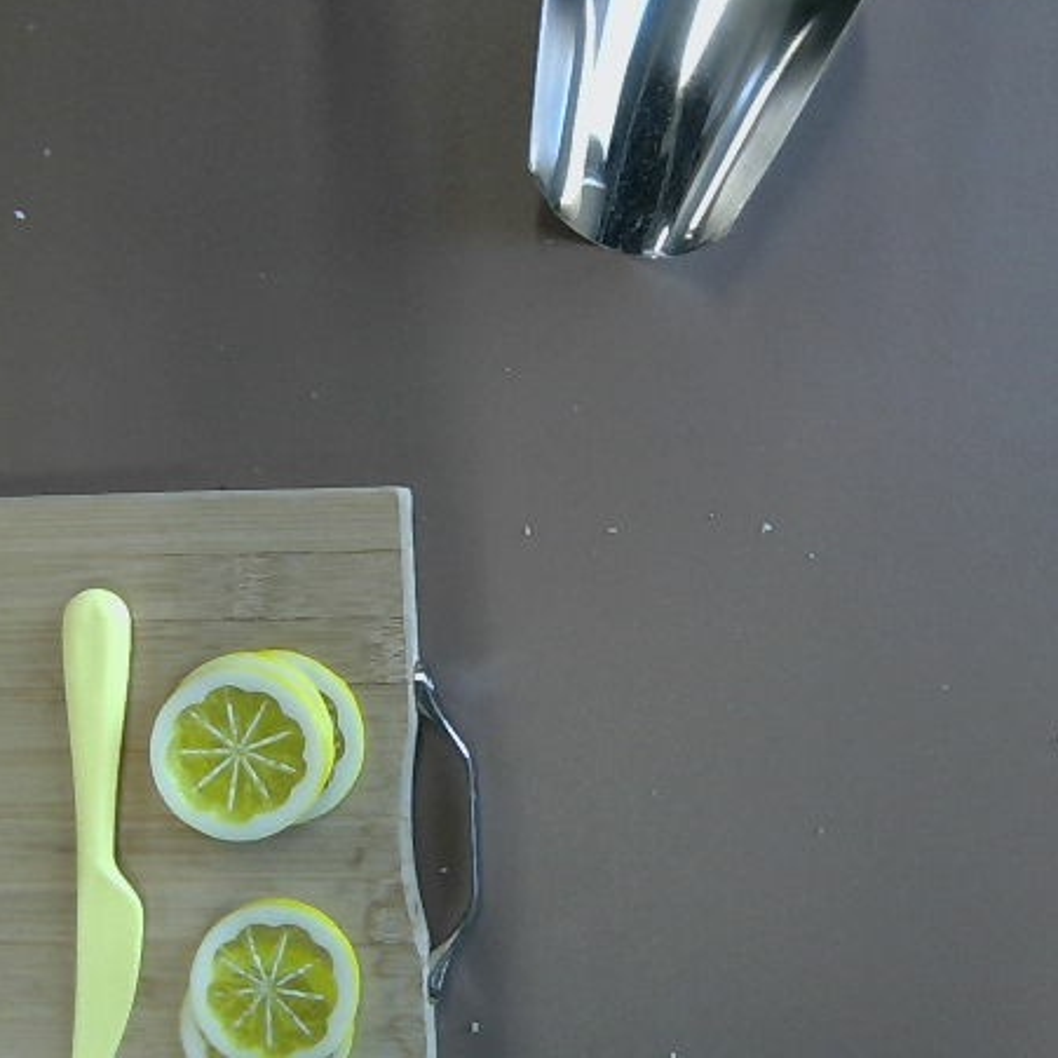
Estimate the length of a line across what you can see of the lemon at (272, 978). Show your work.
Real size ≈ 5.7 cm
Edge pixels: (191, 978), (360, 978)
Size in the image = 360 - 191 = 169 px
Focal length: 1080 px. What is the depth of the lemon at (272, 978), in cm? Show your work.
Distance = focal length × real size / size in the image = 1080 × 5.7 / 169 = 36.4 cm
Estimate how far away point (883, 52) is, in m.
0.36
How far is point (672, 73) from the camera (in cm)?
33.9
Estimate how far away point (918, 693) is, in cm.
37.0
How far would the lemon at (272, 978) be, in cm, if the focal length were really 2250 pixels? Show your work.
Distance = focal length × real size / size in the image = 2250 × 5.7 / 169 = 75.9 cm
